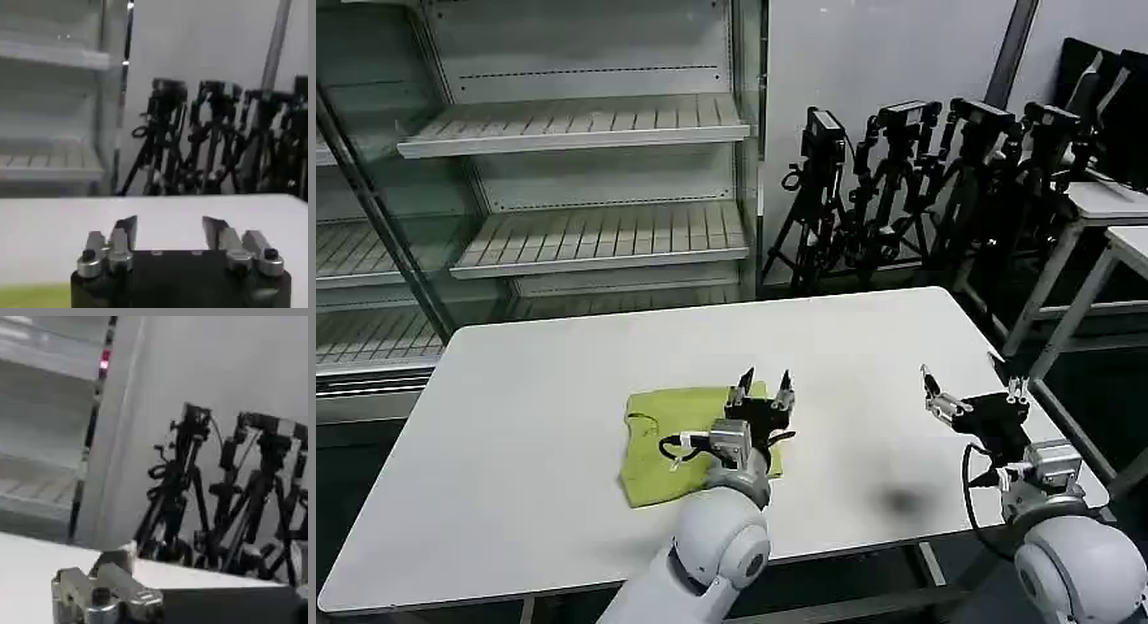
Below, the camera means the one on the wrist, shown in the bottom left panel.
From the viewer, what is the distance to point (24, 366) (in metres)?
1.345

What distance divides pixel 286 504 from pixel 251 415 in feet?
1.084

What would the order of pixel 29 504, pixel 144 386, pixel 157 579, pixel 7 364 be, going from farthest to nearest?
pixel 144 386 > pixel 7 364 > pixel 29 504 > pixel 157 579

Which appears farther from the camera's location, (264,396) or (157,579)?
(264,396)

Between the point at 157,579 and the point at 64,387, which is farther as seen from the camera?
the point at 64,387

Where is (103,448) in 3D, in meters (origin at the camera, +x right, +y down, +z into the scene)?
(-0.165, -0.071, 1.349)

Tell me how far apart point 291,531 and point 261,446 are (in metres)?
0.337

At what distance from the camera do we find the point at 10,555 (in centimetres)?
61.0

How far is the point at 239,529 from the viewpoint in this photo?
1.181 m

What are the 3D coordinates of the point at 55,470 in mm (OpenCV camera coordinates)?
(-317, 0, 1346)

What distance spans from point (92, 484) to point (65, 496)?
0.891 feet

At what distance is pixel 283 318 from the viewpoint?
1.474 metres

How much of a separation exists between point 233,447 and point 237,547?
306mm

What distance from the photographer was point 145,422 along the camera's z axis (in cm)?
151.9

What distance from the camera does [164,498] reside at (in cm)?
112.3

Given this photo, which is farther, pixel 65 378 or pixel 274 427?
pixel 65 378

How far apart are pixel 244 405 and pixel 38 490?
84.1cm

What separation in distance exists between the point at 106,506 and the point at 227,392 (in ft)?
2.109

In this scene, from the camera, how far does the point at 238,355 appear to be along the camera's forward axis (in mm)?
1499

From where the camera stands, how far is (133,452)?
59.51 inches

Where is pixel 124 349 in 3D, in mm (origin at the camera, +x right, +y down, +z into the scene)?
(-94, -396, 1327)

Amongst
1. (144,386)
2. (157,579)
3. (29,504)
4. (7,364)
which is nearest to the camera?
(157,579)

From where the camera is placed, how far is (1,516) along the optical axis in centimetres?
139.8
